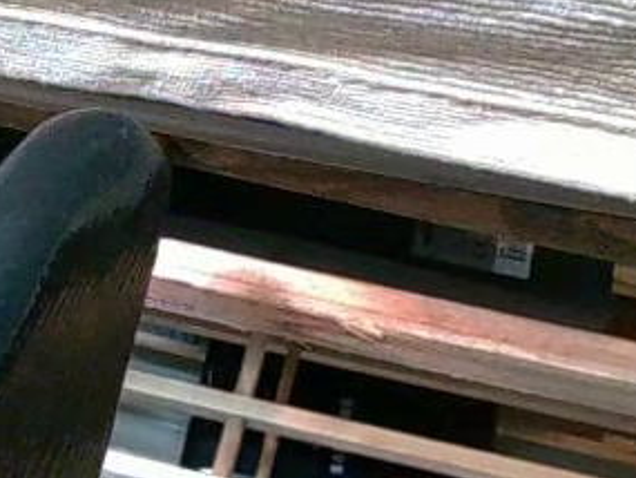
Query: Work out which of point (467,166) and point (507,233) is closer to the camera. Use a full sentence.
Result: Of point (467,166) and point (507,233), nearest the camera position is point (467,166).
Query: How far away does point (170,307) sit from the point where this was shot in mm? Roughly is fine. Use a full sentence.
Result: Along the camera's viewing axis, point (170,307) is 160 mm out.
Query: am i right that point (541,132) is further from camera than point (206,313)
Yes or no?
Result: no
